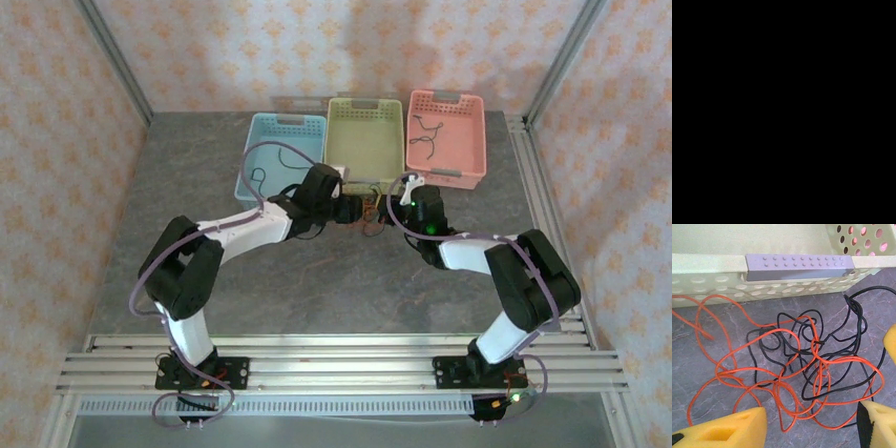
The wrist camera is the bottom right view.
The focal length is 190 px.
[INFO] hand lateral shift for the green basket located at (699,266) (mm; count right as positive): -58
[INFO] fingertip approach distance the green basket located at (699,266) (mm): 35
